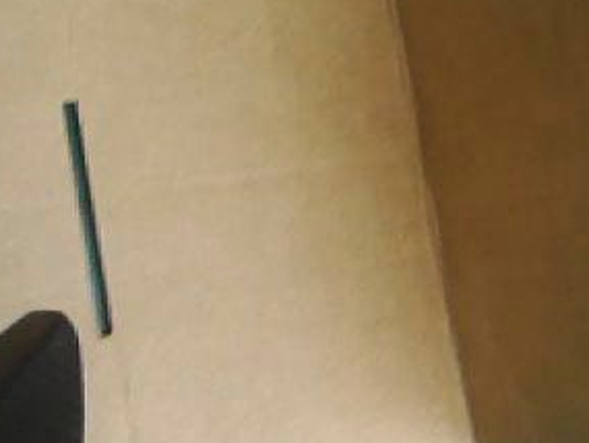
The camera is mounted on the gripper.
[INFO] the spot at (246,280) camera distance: 281 mm
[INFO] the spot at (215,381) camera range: 275 mm
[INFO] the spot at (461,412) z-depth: 314 mm
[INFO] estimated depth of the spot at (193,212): 275 mm
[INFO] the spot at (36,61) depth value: 257 mm
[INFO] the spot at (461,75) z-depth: 295 mm
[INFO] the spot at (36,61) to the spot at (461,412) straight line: 162 mm
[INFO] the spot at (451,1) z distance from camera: 295 mm
